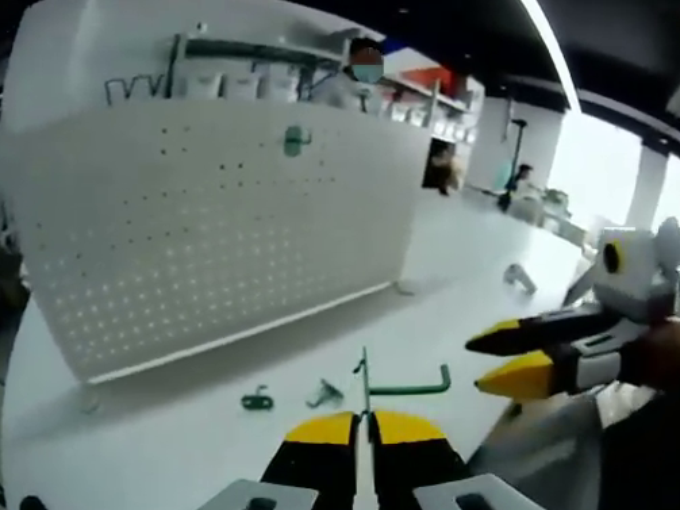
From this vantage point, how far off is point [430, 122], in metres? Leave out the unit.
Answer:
3.36
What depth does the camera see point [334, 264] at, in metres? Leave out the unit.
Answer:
0.54
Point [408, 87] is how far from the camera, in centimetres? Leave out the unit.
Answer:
317
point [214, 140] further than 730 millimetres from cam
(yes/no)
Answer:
no
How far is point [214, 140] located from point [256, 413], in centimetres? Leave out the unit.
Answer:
35
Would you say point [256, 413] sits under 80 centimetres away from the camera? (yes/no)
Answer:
yes
